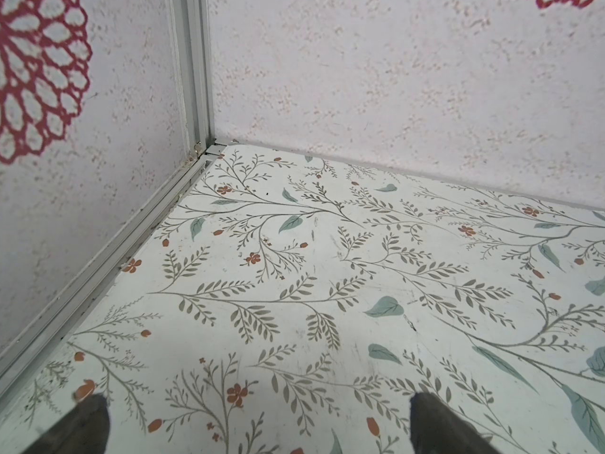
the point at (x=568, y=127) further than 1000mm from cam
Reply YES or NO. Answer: NO.
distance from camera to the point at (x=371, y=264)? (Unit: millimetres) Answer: 302mm or so.
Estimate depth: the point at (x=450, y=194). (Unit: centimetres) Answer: Looks like 39.8cm.
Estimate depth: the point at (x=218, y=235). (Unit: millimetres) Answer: It's roughly 308mm from the lens.
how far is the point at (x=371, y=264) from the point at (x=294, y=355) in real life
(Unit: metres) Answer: Looks like 0.115m.
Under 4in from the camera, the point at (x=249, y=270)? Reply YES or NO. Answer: NO.
